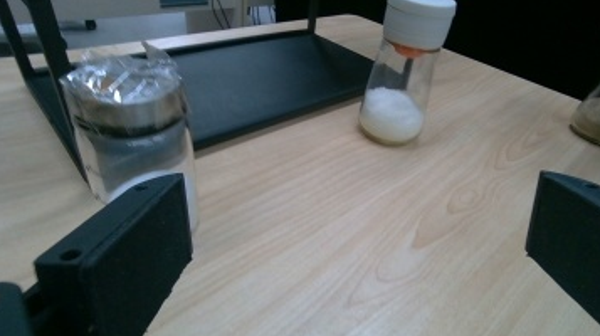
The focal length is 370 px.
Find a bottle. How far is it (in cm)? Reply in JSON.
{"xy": [419, 14], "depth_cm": 28.0}
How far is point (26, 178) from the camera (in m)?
0.26
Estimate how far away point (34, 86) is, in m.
0.34
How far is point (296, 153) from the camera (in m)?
0.34
